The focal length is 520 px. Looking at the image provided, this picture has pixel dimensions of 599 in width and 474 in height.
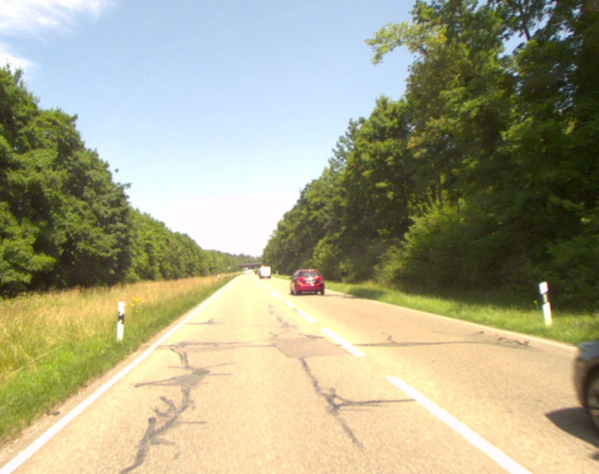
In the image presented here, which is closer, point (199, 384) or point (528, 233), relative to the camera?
point (199, 384)

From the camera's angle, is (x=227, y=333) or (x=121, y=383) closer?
(x=121, y=383)

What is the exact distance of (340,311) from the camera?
21.7 metres

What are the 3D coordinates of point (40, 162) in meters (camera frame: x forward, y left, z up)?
(32.98, 17.37, 4.92)

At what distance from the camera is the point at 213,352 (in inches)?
407

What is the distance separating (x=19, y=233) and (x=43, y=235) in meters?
3.82

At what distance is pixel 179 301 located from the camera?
25.8 meters

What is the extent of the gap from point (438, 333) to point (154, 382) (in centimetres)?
842

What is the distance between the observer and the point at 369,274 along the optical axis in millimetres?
44285

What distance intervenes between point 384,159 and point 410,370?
32316 millimetres

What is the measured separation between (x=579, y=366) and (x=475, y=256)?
14485mm

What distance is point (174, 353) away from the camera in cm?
1016

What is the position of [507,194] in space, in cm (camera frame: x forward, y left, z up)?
(2391, -887, 175)

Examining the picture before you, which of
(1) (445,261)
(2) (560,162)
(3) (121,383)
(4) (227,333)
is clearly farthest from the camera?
(1) (445,261)

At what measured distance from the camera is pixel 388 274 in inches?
1487

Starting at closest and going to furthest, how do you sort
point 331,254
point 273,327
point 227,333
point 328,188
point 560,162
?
point 227,333
point 273,327
point 560,162
point 331,254
point 328,188

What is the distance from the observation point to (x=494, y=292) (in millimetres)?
23692

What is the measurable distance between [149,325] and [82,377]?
7.64 m

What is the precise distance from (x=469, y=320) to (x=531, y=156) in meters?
8.92

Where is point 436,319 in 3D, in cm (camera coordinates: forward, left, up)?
(1675, -418, -264)

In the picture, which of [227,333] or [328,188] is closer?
[227,333]

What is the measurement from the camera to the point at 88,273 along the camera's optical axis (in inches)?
1914

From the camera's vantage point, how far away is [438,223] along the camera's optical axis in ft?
101
